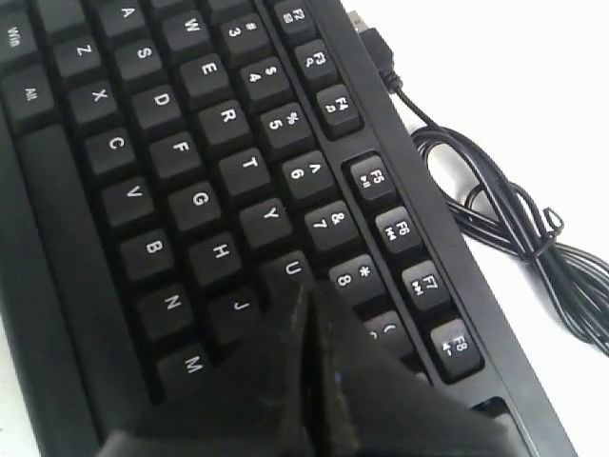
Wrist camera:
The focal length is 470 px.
Operator: Q: Based on the wrist camera image, which vertical direction must the end effector shift to point directly at the keyboard seen at (x=204, y=151)? Answer in JSON.
Robot: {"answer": "up"}
Operator: Work out how far left or right the keyboard seen at (x=204, y=151) is from the claw. (Unit: centimeters) Answer in JSON. Use signs: + is left.
Robot: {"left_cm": 3.4}
Operator: Report the depth value at the keyboard seen at (x=204, y=151). (Unit: centimeters) Answer in JSON.
Robot: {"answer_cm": 15.6}
